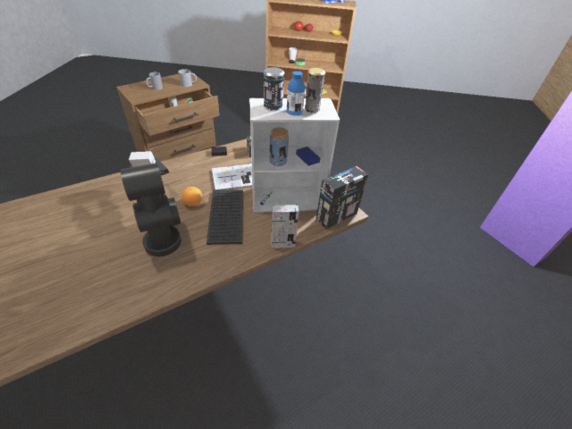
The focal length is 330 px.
[request] How long would a straight line from the book @ column 232, row 177 to the box @ column 141, row 158 be, in m? No need to be exact.
[reply] 0.4 meters
[request] what is distance of the keyboard @ column 225, row 217 to the camera
Report lengths in m. No need to be exact.
[reply] 1.3 meters
[request] Which of these two is further from the camera: the book @ column 232, row 177, the point at column 148, row 236?
[reply] The book @ column 232, row 177
[request] Give me the range from the camera to the box @ column 141, row 158. Report lengths in m. No need to be exact.
[reply] 1.3 meters
[request] Can you tell me which is farther away, the point at column 240, row 228 or the point at column 365, row 270?
[reply] The point at column 365, row 270
